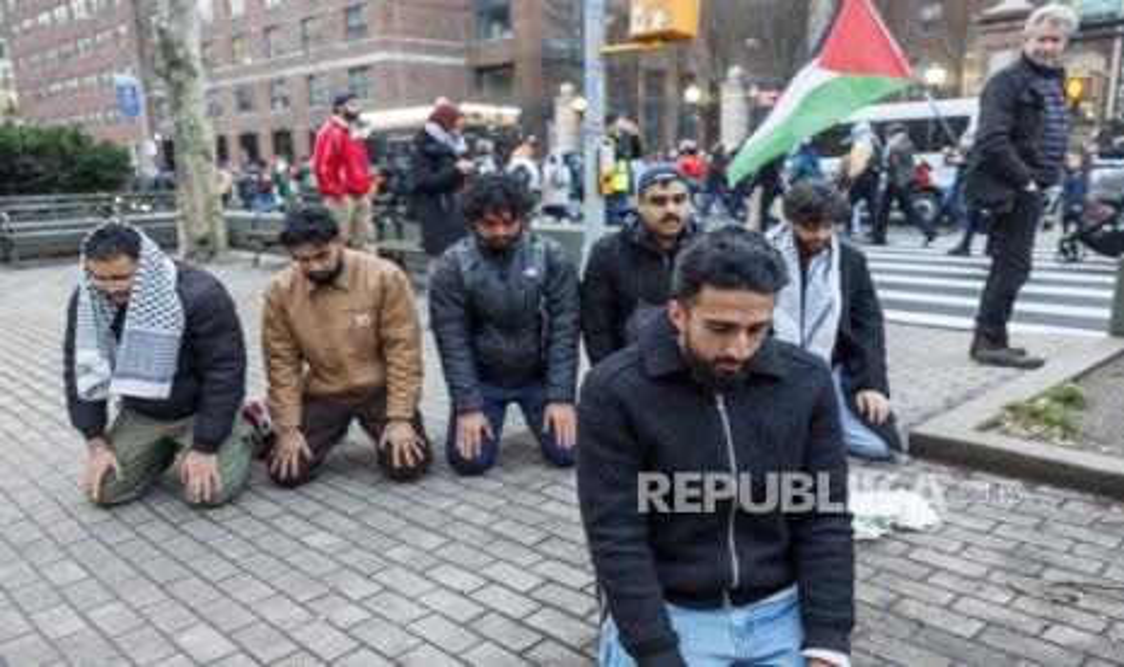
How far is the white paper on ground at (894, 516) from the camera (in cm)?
376.0
